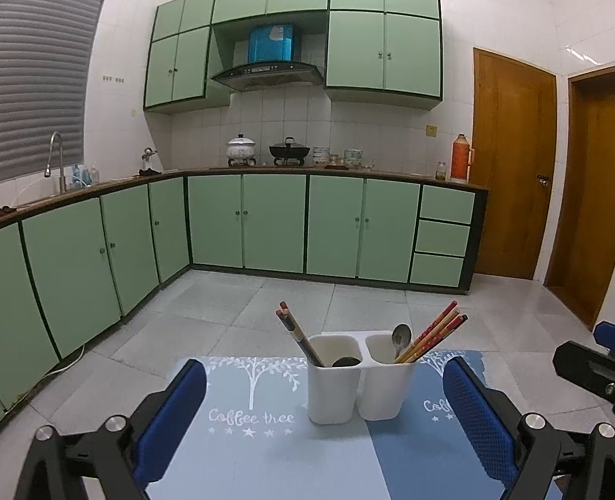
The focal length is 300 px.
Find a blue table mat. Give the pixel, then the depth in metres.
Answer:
[275, 477], 0.289 metres

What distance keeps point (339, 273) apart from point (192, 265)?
1.18 m

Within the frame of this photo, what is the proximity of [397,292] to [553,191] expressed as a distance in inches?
72.31

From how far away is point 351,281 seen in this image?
6.763 ft

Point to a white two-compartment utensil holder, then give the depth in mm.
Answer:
(352, 390), 357 mm

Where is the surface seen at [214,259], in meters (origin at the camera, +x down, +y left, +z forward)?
(0.069, 0.724, 2.230)

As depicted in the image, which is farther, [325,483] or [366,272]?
[366,272]

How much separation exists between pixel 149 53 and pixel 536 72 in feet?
11.21

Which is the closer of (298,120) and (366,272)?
(366,272)

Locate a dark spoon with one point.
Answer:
[345, 361]

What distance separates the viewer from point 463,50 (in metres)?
1.82

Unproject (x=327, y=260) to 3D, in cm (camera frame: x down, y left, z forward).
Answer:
(7.5, -14.2, 204.5)

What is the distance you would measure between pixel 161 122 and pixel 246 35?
3.589 ft

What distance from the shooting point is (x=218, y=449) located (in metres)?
0.32

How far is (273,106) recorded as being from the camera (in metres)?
2.31

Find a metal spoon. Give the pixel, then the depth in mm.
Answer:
(402, 335), 397 mm

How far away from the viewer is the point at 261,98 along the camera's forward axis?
2300mm

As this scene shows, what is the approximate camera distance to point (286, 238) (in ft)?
6.75

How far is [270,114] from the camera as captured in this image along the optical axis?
2331mm

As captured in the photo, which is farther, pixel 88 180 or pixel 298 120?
pixel 298 120

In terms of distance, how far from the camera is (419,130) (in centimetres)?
213.4
